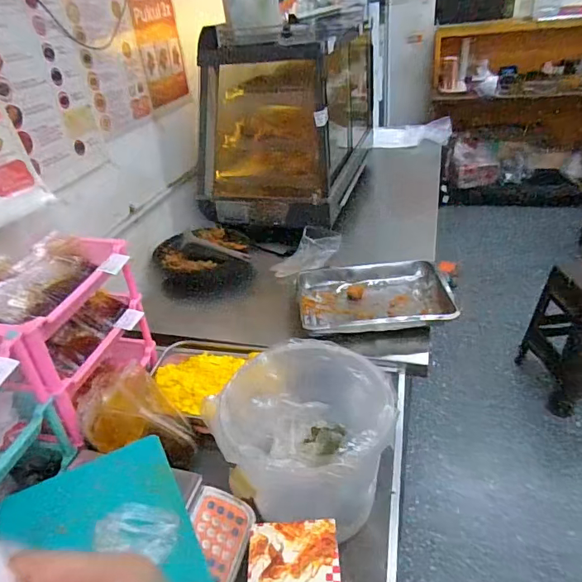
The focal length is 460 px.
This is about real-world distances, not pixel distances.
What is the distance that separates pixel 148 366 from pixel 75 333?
0.623 ft

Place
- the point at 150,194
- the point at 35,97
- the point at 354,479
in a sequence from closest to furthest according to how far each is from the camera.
1. the point at 354,479
2. the point at 35,97
3. the point at 150,194

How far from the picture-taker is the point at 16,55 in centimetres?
94.7

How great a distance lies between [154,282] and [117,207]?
264 millimetres

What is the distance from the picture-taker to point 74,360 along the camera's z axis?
2.917 feet

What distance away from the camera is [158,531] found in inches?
24.05

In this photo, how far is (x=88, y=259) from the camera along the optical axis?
3.053 ft

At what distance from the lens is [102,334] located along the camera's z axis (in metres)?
0.941

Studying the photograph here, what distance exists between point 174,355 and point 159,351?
43 millimetres

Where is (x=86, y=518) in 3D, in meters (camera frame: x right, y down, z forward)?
(-0.291, 0.324, 0.660)

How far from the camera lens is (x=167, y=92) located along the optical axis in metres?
1.497

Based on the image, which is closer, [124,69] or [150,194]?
[124,69]

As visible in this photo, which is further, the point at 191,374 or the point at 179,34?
the point at 179,34

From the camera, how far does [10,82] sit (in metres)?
0.942

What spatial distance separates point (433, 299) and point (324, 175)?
0.525m

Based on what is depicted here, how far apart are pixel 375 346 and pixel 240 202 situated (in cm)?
74.7

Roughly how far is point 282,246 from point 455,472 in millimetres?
1205

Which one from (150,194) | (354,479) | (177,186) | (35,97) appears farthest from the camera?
(177,186)

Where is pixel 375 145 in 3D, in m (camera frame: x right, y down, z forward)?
(0.426, -0.729, 2.332)

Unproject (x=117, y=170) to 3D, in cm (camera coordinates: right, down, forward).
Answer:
(-47.7, -33.1, 128.0)

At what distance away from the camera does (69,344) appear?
0.893 meters

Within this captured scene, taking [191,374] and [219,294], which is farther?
[219,294]

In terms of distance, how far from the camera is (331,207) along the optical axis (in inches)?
61.77
